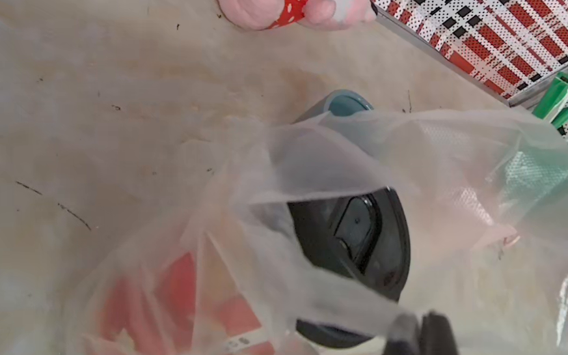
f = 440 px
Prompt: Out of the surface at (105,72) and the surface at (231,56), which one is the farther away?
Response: The surface at (231,56).

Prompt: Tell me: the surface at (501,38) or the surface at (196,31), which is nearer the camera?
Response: The surface at (196,31).

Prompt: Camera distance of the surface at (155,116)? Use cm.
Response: 37.5 centimetres.

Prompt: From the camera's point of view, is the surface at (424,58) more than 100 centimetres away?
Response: No.

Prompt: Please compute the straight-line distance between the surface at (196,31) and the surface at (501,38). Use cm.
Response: 56.9 centimetres.

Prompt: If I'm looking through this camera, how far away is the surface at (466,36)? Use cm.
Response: 73.1 centimetres.

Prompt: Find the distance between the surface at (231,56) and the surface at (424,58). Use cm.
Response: 36.2 centimetres.

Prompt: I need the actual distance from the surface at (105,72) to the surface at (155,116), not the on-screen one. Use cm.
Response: 4.4 centimetres.

